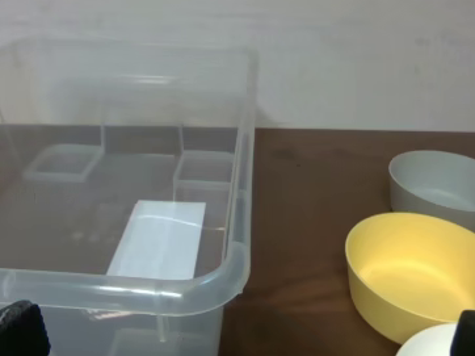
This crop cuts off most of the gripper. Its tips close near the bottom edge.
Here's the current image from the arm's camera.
I need to move sideways to line up with the container seen at (446, 187), and the move is 226 mm right.
The forward offset of the container seen at (446, 187) from the gripper's fingertips along the tool axis is 362 mm.
